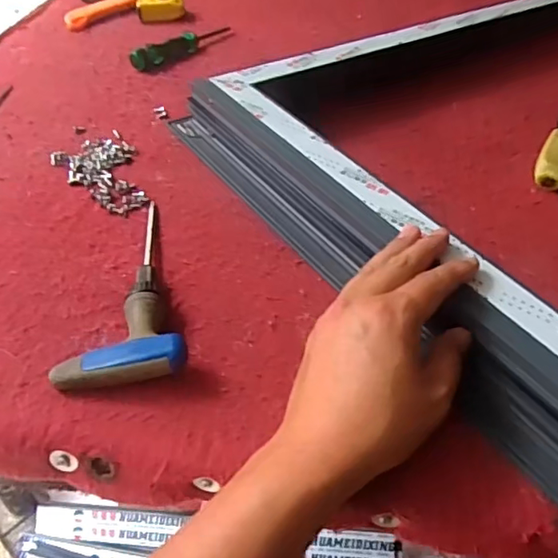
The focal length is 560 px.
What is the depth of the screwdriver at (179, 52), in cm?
78.6
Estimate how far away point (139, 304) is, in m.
0.42
